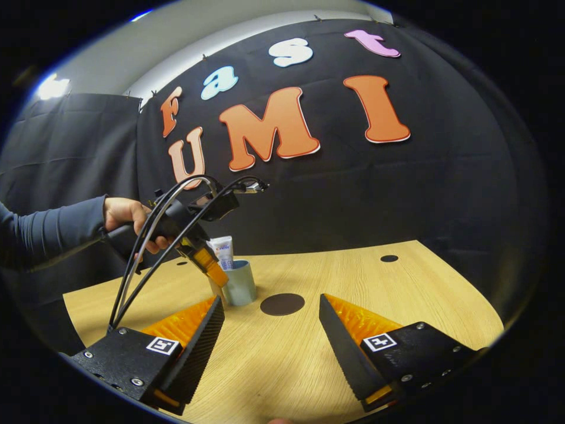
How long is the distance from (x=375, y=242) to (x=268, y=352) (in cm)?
52.2

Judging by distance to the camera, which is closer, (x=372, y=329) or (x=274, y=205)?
(x=372, y=329)

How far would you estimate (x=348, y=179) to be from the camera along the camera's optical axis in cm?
57.2

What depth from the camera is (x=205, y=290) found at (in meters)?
0.485

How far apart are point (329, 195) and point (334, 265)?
25.1cm

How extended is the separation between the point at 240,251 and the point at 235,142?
1.715 feet

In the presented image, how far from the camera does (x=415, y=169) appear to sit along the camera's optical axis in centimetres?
47.3

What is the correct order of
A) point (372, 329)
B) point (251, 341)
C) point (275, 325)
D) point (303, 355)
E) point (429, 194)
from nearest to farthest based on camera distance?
point (372, 329)
point (303, 355)
point (251, 341)
point (275, 325)
point (429, 194)

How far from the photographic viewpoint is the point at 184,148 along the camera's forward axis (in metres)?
0.800

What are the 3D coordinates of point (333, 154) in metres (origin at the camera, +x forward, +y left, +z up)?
(0.566, -0.167, 0.208)

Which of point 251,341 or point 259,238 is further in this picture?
point 259,238

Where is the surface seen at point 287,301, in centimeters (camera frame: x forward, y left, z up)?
(36.5, -1.4, -21.6)

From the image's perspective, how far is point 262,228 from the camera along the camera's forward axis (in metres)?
0.736

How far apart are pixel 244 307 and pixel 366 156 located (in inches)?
22.72

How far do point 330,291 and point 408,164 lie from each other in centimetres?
47.7

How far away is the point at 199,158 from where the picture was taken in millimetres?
772

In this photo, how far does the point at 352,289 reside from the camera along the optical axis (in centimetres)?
35.7

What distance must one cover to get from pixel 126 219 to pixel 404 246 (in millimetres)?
710

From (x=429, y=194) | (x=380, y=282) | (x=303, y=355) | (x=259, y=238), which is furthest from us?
(x=259, y=238)

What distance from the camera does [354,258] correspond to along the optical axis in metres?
0.532

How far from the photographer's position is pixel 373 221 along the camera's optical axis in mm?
573

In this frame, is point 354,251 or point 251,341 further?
point 354,251

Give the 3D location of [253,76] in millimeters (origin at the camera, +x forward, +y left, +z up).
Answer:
(589, 105, 645)
